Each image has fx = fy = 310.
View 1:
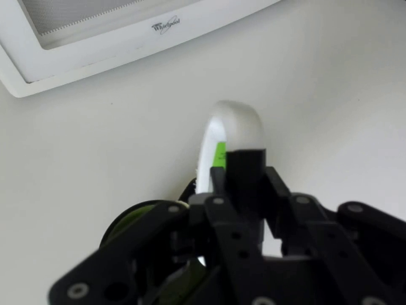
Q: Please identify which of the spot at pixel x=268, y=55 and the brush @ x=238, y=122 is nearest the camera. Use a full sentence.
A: Weighing the spot at pixel x=268, y=55 against the brush @ x=238, y=122 for camera distance, the nearer is the brush @ x=238, y=122.
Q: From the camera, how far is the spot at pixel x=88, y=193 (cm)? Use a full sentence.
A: Seen from the camera, the spot at pixel x=88, y=193 lies at a depth of 36.2 centimetres.
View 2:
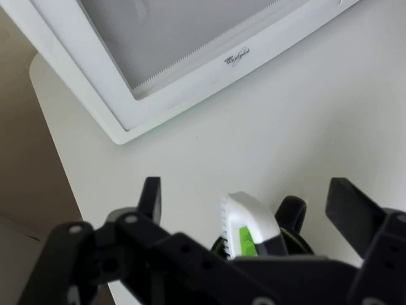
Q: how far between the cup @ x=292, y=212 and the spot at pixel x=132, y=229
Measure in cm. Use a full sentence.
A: The segment joining the cup @ x=292, y=212 and the spot at pixel x=132, y=229 has a length of 22.9 centimetres.
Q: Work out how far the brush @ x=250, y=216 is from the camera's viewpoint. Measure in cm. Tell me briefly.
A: The brush @ x=250, y=216 lies at roughly 16.9 centimetres from the camera.
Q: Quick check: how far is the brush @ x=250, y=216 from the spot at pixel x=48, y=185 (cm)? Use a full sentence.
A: Going straight from the brush @ x=250, y=216 to the spot at pixel x=48, y=185 covers 102.4 centimetres.
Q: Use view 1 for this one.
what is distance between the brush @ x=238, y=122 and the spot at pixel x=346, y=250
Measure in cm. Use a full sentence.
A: Between the brush @ x=238, y=122 and the spot at pixel x=346, y=250, the distance is 9.0 centimetres.
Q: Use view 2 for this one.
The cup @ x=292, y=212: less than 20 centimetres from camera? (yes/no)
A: No.
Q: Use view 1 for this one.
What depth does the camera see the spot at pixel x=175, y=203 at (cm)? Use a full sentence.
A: The depth at the spot at pixel x=175, y=203 is 12.2 centimetres.
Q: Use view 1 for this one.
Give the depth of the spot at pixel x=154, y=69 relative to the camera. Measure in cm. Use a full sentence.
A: From where the picture was taken, the spot at pixel x=154, y=69 is about 45.1 centimetres away.
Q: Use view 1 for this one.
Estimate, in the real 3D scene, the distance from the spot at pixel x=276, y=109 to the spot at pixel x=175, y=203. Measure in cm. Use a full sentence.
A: From the spot at pixel x=276, y=109 to the spot at pixel x=175, y=203 it is 34.3 centimetres.
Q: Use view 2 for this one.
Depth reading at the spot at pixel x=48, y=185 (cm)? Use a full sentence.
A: The photo places the spot at pixel x=48, y=185 at a depth of 102.8 centimetres.
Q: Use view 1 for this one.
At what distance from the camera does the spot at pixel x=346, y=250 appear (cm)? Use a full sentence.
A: In camera coordinates, the spot at pixel x=346, y=250 has a depth of 9.3 centimetres.
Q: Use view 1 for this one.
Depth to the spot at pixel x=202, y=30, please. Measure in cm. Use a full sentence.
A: The camera is separated from the spot at pixel x=202, y=30 by 44.7 centimetres.
